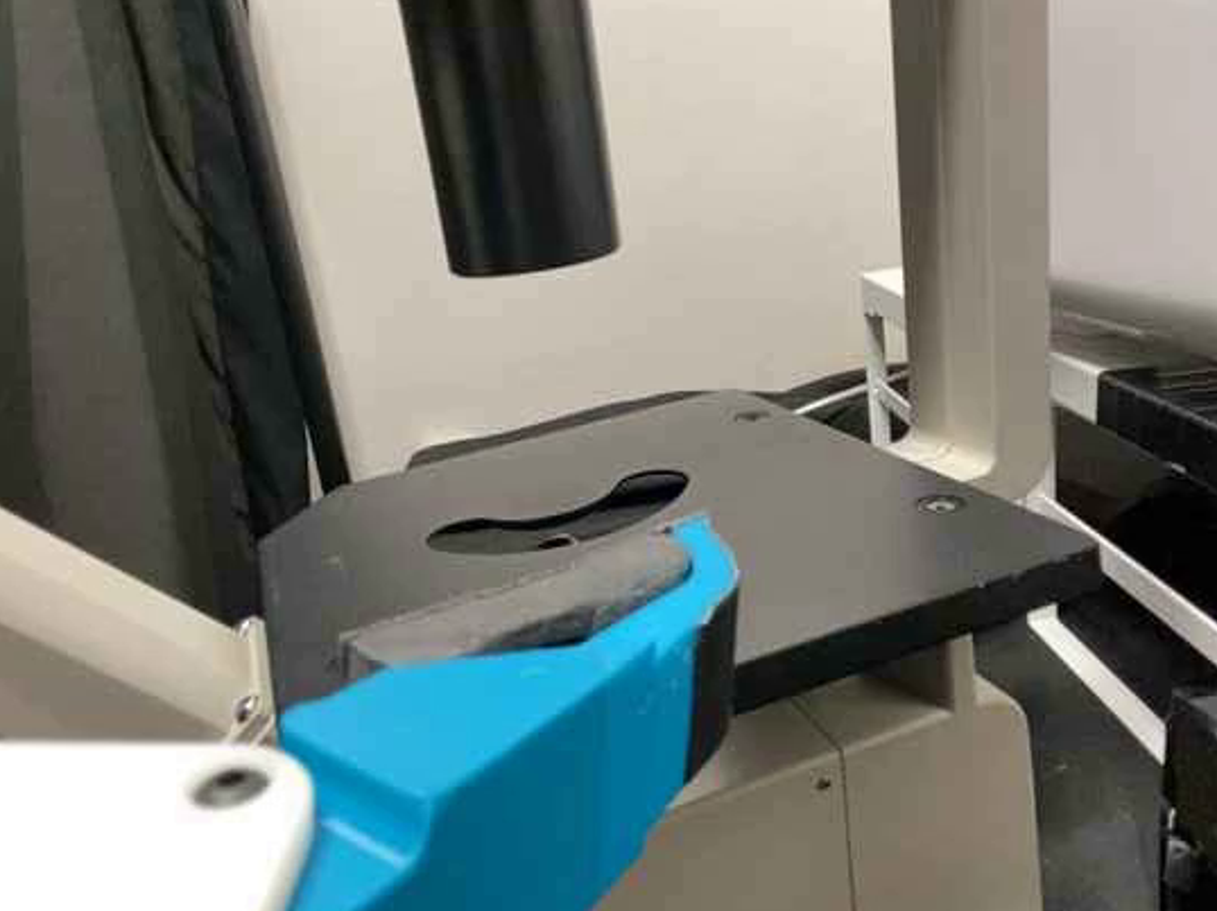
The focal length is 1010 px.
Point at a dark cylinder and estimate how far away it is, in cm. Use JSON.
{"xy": [496, 12], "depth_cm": 21.8}
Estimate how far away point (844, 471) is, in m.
0.291
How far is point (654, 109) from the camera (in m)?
0.891
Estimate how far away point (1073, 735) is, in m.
0.451
